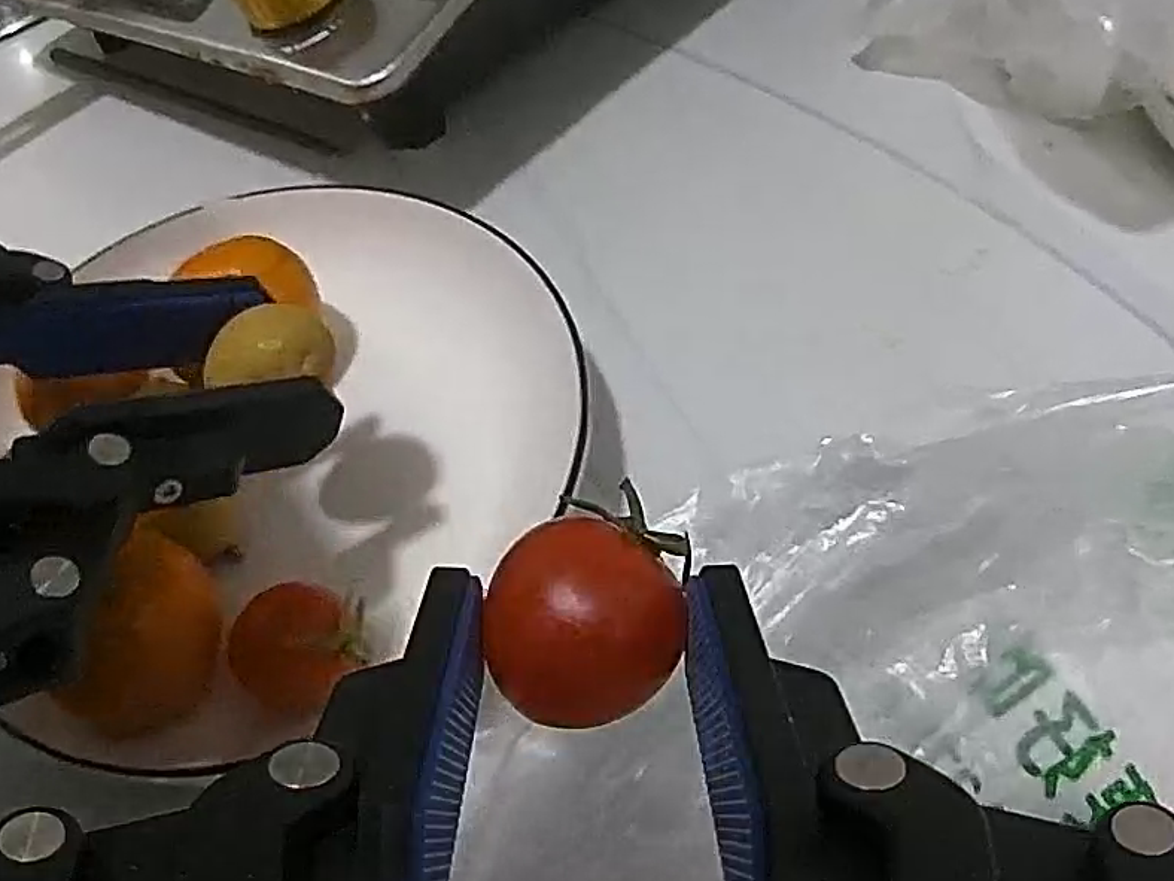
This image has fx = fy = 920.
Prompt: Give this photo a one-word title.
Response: Produce

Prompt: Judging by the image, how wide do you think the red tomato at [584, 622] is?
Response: Roughly 2.8 cm

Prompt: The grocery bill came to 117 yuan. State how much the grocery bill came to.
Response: The grocery bill came to 117 yuan.

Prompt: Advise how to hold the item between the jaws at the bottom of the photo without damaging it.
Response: Grip it gently to avoid bruising.

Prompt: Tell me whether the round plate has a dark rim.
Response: Yes, the plate has a dark line around its rim.

